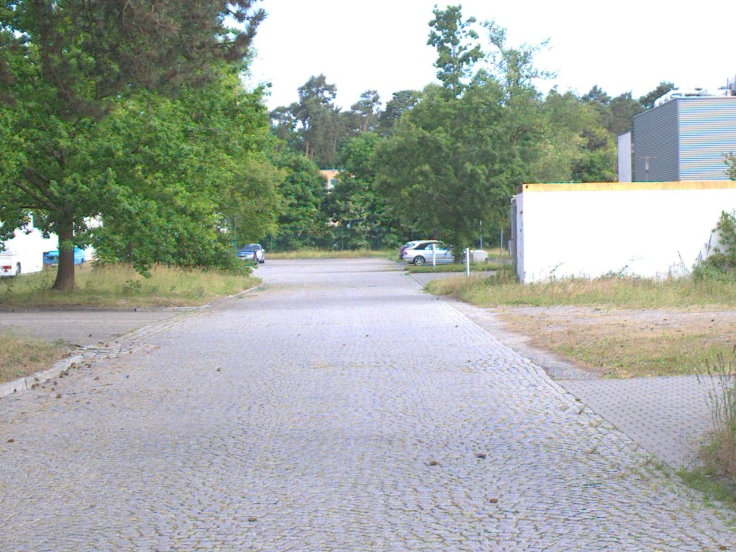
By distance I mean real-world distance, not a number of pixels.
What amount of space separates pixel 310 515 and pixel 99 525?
3.89 ft

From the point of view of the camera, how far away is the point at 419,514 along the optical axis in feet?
36.6

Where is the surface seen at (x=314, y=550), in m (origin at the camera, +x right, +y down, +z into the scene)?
(-0.27, 1.37, 9.92)

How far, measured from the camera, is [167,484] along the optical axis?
41.8 feet

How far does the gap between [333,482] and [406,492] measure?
0.72m

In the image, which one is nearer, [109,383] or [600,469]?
[600,469]

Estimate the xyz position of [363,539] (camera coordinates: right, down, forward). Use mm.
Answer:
(-21, 1376, 10417)

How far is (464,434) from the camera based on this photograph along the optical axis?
622 inches

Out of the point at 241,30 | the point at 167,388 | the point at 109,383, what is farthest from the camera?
the point at 241,30

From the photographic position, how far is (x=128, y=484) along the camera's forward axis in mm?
12912

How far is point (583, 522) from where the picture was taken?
432 inches

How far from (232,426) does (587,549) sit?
6.89 meters

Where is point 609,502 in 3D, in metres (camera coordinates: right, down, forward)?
(1.45, 1.35, 11.83)

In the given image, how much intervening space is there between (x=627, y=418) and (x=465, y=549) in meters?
7.41

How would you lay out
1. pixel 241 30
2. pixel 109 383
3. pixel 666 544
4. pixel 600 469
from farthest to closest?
pixel 241 30 → pixel 109 383 → pixel 600 469 → pixel 666 544

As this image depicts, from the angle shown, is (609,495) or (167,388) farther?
(167,388)

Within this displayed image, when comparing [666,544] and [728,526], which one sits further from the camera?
[728,526]

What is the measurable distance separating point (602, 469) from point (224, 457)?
275 cm

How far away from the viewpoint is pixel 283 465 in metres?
13.9

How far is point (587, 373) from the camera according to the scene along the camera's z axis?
22299 mm

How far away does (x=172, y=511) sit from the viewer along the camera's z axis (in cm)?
1149

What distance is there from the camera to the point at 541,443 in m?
14.9

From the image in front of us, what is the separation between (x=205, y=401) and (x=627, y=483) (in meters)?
7.48
